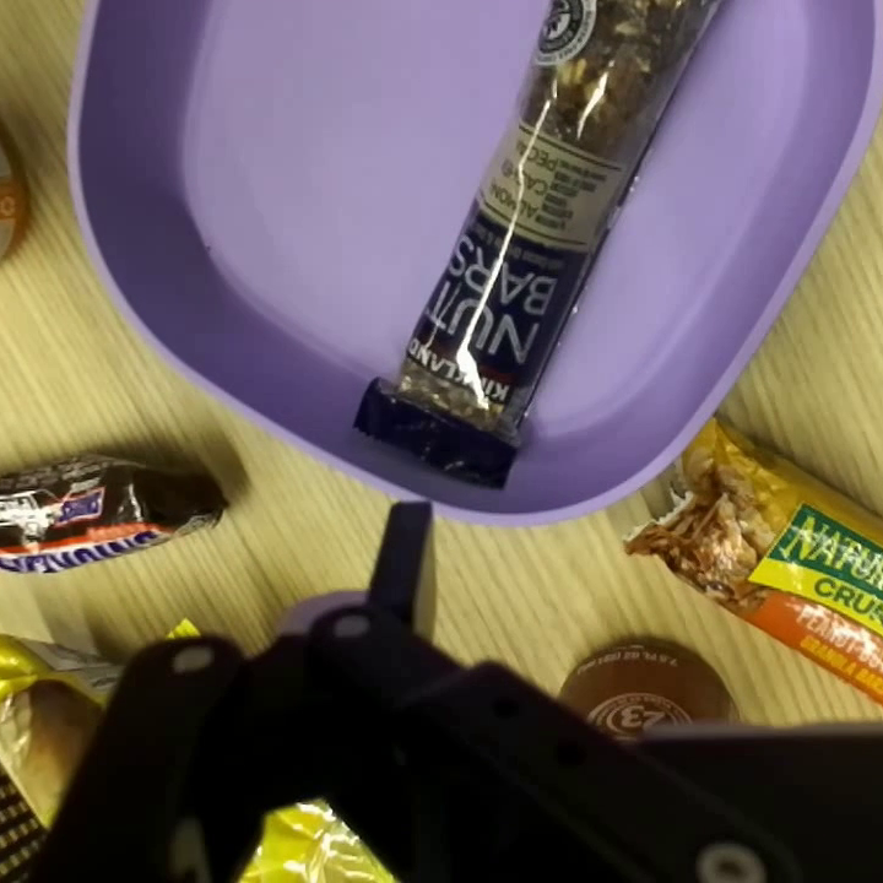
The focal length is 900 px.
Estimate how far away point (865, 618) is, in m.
0.228
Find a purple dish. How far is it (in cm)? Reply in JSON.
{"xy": [303, 184], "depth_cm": 25.3}
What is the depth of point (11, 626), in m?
0.338
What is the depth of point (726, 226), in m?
0.228
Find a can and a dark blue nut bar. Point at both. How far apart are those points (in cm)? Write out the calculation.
Can: pixel (650, 687), depth: about 24.7 cm
Dark blue nut bar: pixel (524, 247), depth: about 21.7 cm
Difference in the image plane: about 12.1 cm
Depth difference = 24.7 - 21.7 = 3.0 cm
Distance = sqrt(difference in the image plane^2 + depth difference^2) = sqrt(12.1^2 + 3.0^2) = 12.5 cm
